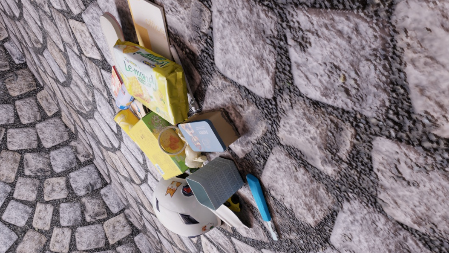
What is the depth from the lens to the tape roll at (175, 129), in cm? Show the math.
Opposite edges: (164, 128), (179, 154)
Actual span across the view ≈ 8.9 cm
Span in the image = √((179 − 164)² + (154 − 128)²) = 30 px
Focal length ≈ 390 px
Depth = focal length × actual span / span in the image = 390 × 8.9 / 30 = 115.7 cm
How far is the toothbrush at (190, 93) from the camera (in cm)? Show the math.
Opposite edges: (170, 46), (196, 112)
Actual span across the view ≈ 17.3 cm
Span in the image = √((196 − 170)² + (112 − 46)²) = 71 px
Depth = focal length × actual span / span in the image = 390 × 17.3 / 71 = 95.0 cm
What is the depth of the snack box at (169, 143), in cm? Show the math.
Opposite edges: (141, 118), (184, 172)
Actual span across the view ≈ 22.1 cm
Span in the image = √((184 − 141)² + (172 − 118)²) = 69 px
Depth = focal length × actual span / span in the image = 390 × 22.1 / 69 = 124.9 cm
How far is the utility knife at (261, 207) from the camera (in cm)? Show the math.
Opposite edges: (250, 173), (276, 240)
Actual span across the view ≈ 18.0 cm
Span in the image = √((276 − 250)² + (240 − 173)²) = 72 px
Depth = focal length × actual span / span in the image = 390 × 18.0 / 72 = 97.5 cm
